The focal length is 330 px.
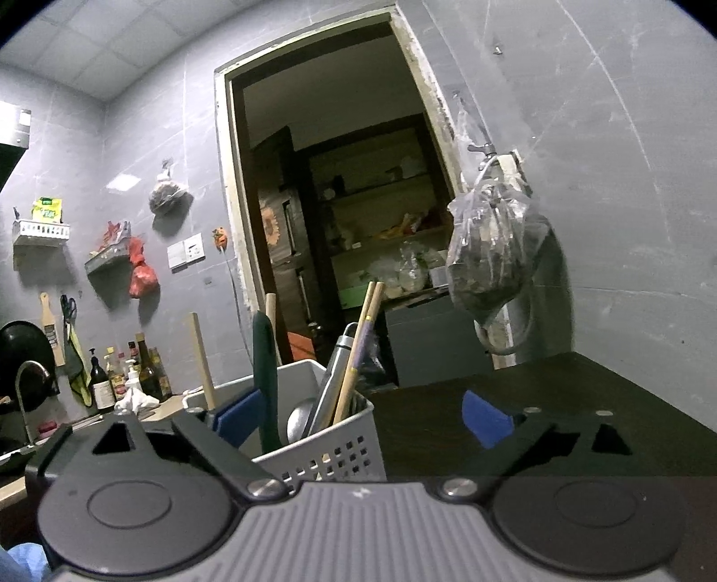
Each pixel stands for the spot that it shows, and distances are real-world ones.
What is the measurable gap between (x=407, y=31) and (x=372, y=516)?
1.286 metres

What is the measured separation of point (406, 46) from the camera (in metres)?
0.864

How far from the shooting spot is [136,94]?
108.8 cm

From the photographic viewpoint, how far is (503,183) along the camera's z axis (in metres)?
0.631

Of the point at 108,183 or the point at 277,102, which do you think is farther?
the point at 277,102

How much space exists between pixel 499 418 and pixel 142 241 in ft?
4.636

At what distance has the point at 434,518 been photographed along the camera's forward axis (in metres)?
0.044

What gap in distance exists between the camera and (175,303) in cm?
109.1

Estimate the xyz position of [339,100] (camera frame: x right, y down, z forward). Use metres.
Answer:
(-0.146, -1.340, 1.802)

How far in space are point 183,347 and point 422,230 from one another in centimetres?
159.9

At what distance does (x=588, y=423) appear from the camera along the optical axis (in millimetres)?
70

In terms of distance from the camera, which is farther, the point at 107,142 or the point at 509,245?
the point at 107,142

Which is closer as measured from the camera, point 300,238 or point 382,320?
point 300,238

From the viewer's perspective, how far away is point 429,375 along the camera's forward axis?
1310 mm

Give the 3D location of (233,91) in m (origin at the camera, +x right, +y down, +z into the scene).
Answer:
(-0.522, -0.897, 1.056)

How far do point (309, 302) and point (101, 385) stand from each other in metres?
1.155

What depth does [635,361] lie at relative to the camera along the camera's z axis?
1.202 ft
